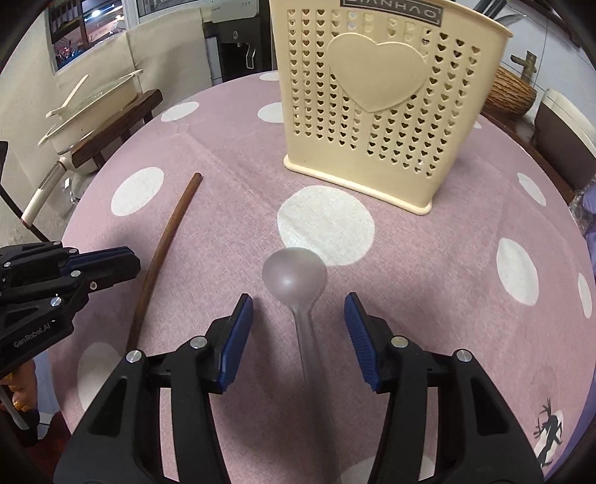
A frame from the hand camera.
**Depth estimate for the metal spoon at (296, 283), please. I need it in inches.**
about 5.1 inches

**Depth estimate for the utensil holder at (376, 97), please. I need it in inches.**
about 4.3 inches

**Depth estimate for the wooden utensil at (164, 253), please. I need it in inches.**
about 5.8 inches

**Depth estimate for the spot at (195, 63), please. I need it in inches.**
about 25.5 inches

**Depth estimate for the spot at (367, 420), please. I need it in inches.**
about 3.5 inches

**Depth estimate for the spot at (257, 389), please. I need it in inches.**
about 3.9 inches

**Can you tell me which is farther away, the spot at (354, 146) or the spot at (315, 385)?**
the spot at (354, 146)

